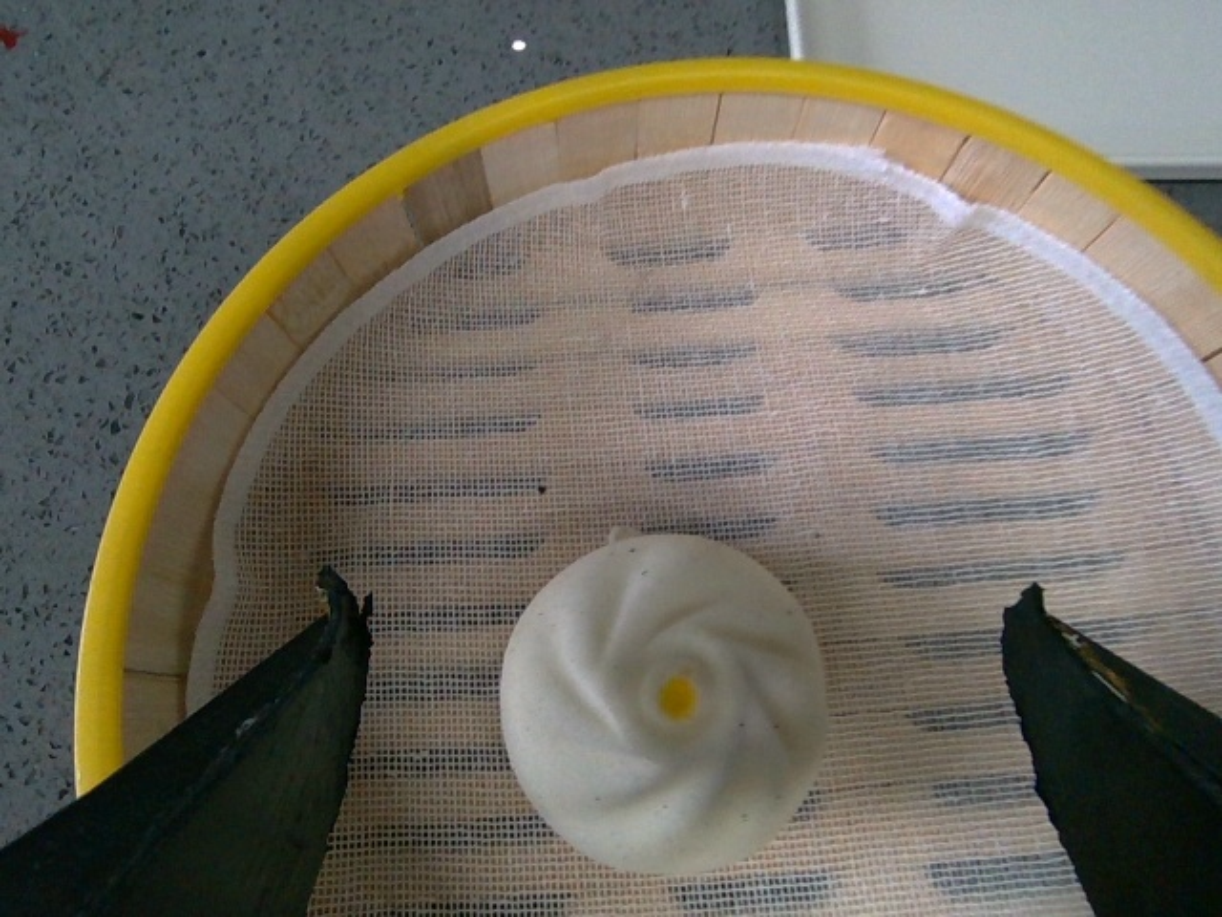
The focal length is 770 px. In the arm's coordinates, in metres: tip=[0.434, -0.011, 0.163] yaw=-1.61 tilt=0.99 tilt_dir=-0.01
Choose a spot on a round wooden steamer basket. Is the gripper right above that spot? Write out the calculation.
Round wooden steamer basket: at (583, 125)
Where the gripper would land: (671, 654)
Error right in the picture ≈ -0.015 m
Error up in the picture ≈ 0.104 m
Picture right, in the arm's axes = (cos(yaw), sin(yaw)) = (cos(-1.61), sin(-1.61)) = (-0.039, -0.999)
Picture up, in the arm's axes = (-sin(yaw), cos(yaw)) = (0.999, -0.039)
Move = error right * picture right + error up * picture up = -0.015 * (-0.039, -0.999) + 0.104 * (0.999, -0.039) = (0.104, 0.011) m
New position = tip + move = (0.434, -0.011) + (0.104, 0.011) = (0.538, 0.000) m
Length of the move = sqrt(0.104^2 + 0.011^2) = 0.105 m
Lined up (within 0.02 m)? 0.105 >= 0.02, so no
